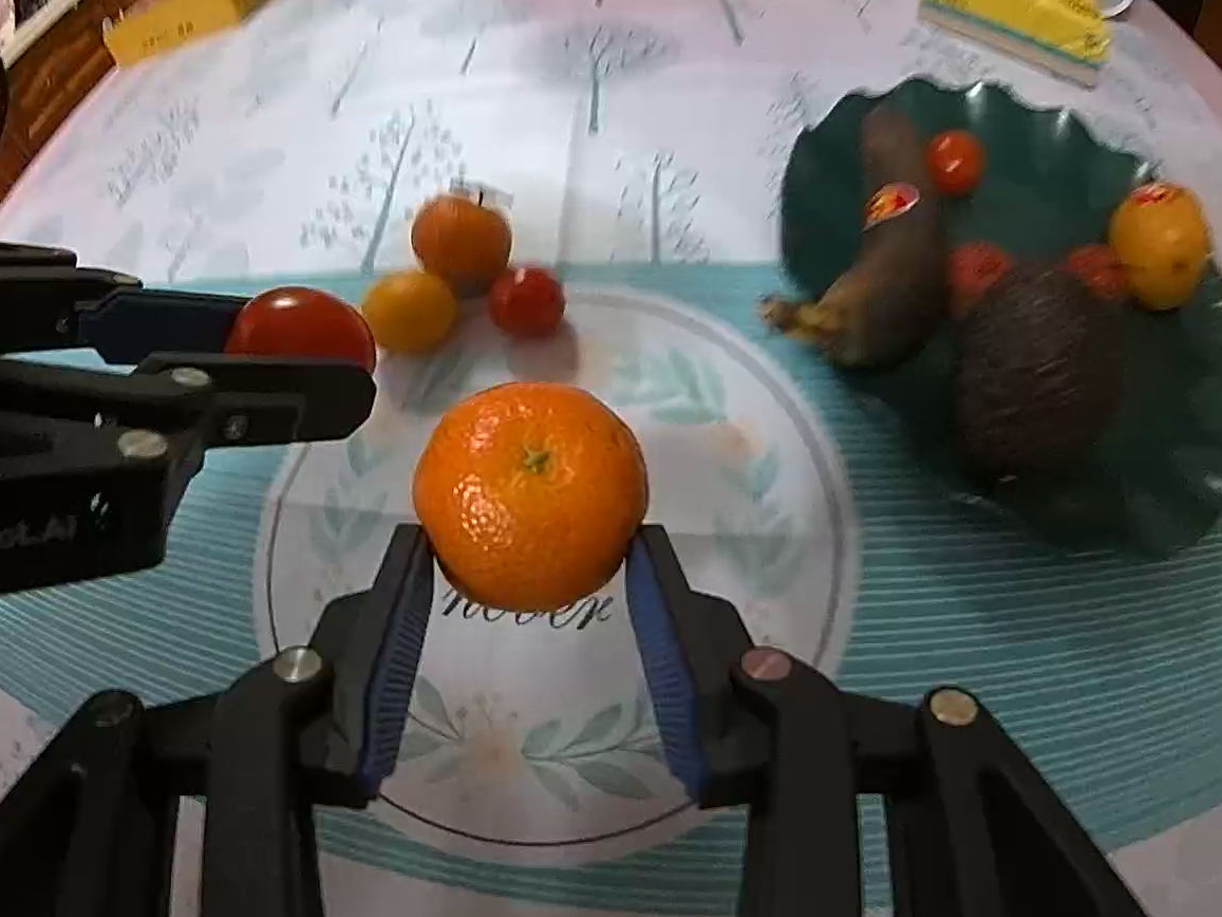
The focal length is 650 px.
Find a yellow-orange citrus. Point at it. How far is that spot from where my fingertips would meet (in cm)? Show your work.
Where the fingertips would meet: pixel (533, 551), depth ~ 12.9 cm
Yellow-orange citrus: pixel (408, 310), depth ~ 22.7 cm
Forward = object depth - fingertip depth = 22.7 - 12.9 = 9.8 cm
Right of the fingertips ~ -4.4 cm
Down from the fingertips ~ -5.9 cm
Straight-line distance = sqrt(forward**2 + right**2 + down**2) = sqrt(9.8**2 + (-4.4)**2 + (-5.9)**2) = 12.3 cm
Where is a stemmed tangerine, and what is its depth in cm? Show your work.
Pixel: (461, 239)
Edges: (433, 274), (491, 204)
Size in the image = sqrt((491 - 433)**2 + (274 - 204)**2) = 91 px
Physical size ~ 3.4 cm
Distance from the camera = focal length * physical size / size in the image = 650 * 3.4 / 91 = 24.3 cm
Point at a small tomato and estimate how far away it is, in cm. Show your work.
Pixel: (527, 299)
Edges: (487, 303), (565, 303)
Size in the image = 565 - 487 = 78 px
Physical size ~ 2.8 cm
Distance from the camera = focal length * physical size / size in the image = 650 * 2.8 / 78 = 23.3 cm
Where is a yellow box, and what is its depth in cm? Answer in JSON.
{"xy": [1018, 12], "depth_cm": 26.7}
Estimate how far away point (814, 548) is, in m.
0.178
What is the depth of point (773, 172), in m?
0.266
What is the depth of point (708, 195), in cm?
26.5
